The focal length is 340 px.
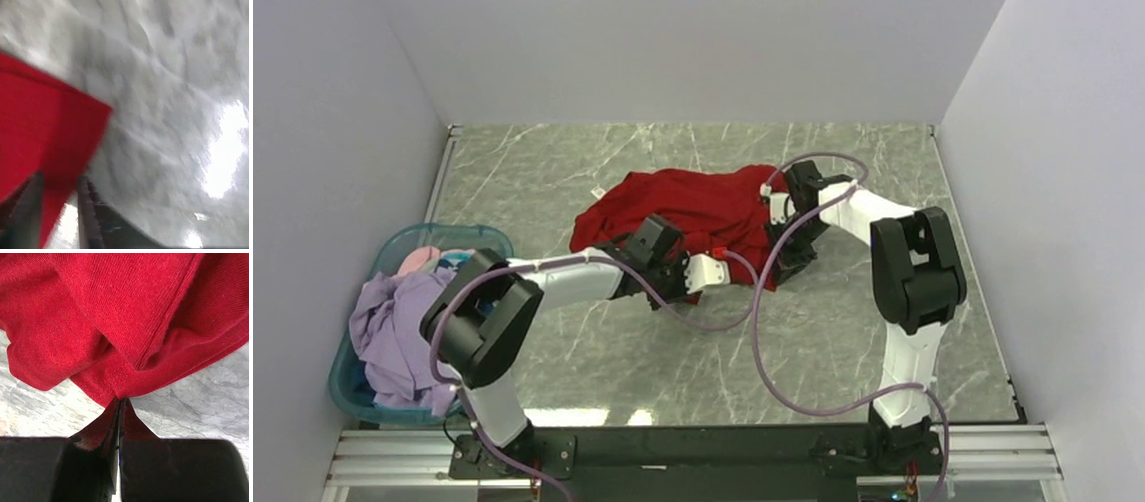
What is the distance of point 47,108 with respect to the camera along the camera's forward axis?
0.140m

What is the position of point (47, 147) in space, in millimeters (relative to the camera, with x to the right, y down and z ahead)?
(-33, 10, 143)

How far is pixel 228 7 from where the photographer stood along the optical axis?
0.440 ft

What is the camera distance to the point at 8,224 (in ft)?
0.280

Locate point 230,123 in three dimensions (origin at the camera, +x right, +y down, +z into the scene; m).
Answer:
(0.042, 0.000, 0.143)

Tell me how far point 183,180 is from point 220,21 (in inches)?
2.52

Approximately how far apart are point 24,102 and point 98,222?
0.069 metres

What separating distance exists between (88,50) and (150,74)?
0.026m

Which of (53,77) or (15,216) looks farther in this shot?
(53,77)

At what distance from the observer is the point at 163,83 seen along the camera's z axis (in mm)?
141

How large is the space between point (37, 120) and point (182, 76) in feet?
0.201

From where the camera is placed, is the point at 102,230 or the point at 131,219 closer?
the point at 102,230

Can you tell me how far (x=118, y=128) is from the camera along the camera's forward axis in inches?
5.74

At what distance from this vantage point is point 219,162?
5.78 inches

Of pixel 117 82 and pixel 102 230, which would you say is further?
pixel 117 82

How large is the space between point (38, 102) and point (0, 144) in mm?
24

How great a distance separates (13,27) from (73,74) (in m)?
0.031

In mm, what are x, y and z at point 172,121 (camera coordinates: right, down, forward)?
(19, -1, 144)

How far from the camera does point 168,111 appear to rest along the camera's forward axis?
14.3 centimetres

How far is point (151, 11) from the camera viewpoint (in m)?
0.135

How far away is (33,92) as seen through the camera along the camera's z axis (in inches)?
5.48
